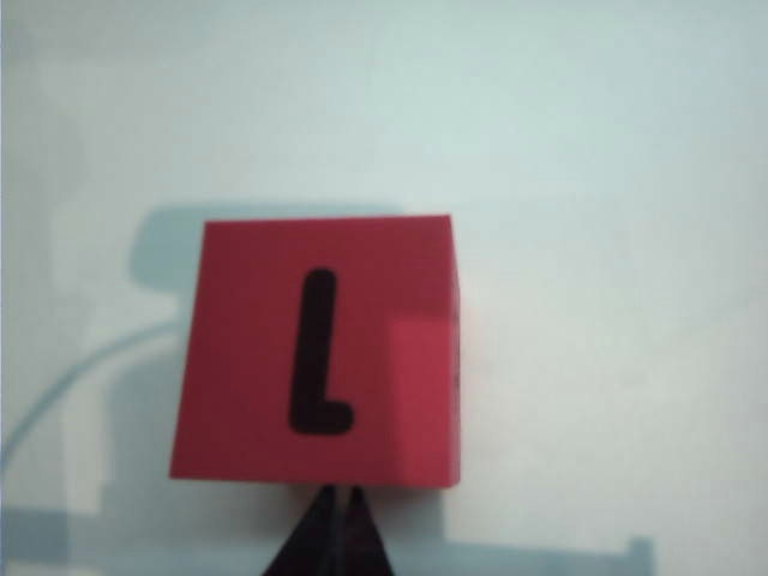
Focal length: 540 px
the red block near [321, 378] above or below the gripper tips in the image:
above
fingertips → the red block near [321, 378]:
1.0 inches
